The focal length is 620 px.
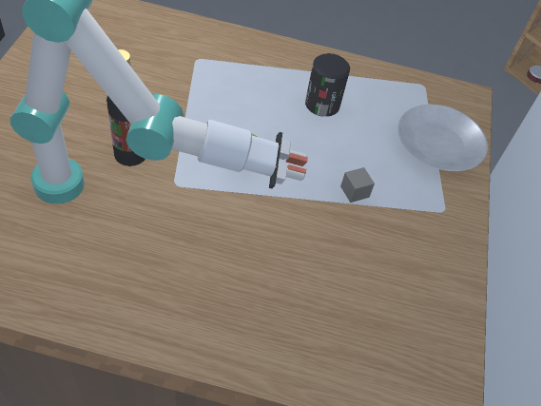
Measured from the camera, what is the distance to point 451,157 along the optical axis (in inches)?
48.97

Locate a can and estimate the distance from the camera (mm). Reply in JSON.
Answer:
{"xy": [327, 85], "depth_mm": 1209}

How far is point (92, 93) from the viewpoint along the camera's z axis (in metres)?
1.249

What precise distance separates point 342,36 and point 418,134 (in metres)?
1.544

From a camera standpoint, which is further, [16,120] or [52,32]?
[16,120]

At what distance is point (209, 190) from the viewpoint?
1131 millimetres

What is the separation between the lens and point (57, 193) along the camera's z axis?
1.052 meters

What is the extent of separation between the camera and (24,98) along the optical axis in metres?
0.938

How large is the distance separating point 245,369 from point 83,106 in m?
0.623

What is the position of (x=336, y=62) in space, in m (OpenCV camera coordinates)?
(0.129, -0.277, 1.220)

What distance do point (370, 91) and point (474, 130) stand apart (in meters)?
0.236

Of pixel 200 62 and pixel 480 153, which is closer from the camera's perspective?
pixel 480 153

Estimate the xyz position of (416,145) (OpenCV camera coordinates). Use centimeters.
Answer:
(29.8, -11.8, 125.5)

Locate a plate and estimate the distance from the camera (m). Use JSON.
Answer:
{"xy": [442, 137], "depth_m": 1.276}

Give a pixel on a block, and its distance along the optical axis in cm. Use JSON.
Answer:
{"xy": [357, 184], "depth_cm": 112.3}

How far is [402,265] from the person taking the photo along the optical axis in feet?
3.530

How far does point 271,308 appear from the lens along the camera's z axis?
99.8 cm

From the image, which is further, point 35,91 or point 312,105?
point 312,105

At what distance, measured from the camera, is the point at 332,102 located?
1.246 m

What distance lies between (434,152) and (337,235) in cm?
30.4
